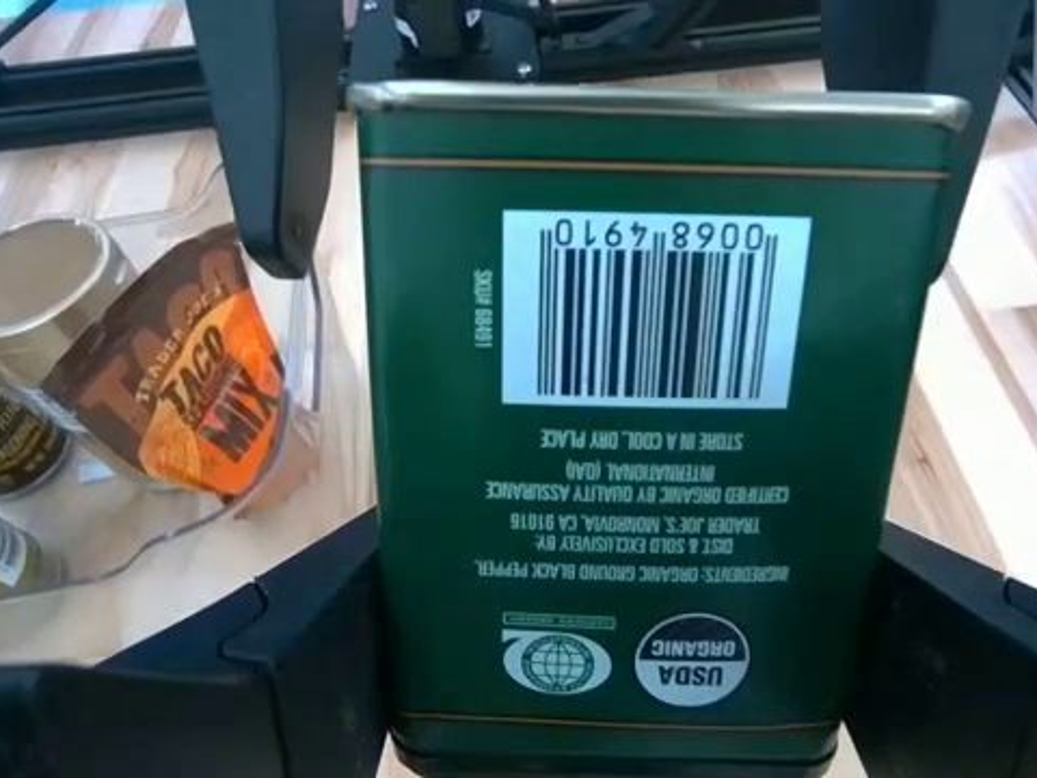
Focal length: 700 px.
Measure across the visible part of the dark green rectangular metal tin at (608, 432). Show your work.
Actual size ≈ 5.4 cm
Opposite edges: (377, 426), (895, 440)
Size in the image = √((895 − 377)² + (440 − 426)²) = 518 px
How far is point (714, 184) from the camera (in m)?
0.063
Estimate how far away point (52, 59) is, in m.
0.537
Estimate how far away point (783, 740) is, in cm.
8.4
